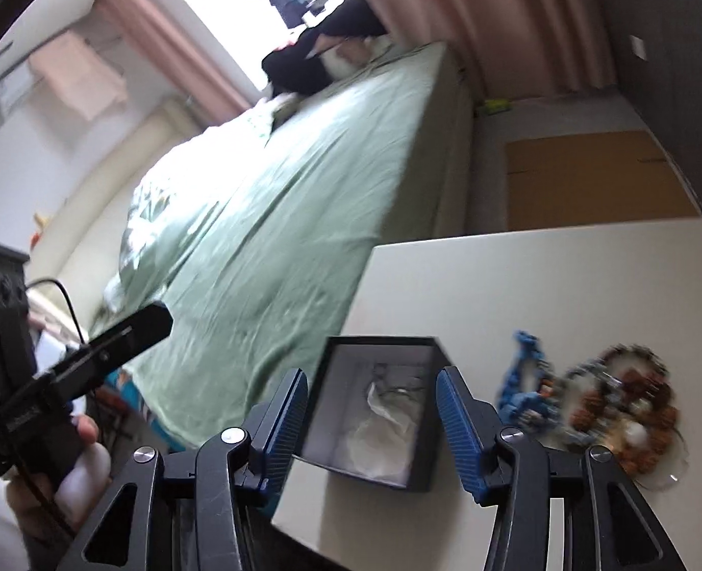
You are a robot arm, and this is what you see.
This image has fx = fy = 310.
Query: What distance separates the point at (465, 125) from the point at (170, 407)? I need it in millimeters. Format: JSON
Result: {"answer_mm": 1254}
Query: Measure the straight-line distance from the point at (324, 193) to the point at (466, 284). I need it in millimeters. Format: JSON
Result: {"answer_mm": 401}
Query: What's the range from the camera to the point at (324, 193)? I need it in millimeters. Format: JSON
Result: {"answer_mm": 619}
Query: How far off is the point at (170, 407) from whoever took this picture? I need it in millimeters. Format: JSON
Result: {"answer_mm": 474}
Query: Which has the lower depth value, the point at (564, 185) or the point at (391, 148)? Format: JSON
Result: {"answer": "point at (391, 148)"}
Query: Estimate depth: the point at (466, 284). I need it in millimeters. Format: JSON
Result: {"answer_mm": 307}
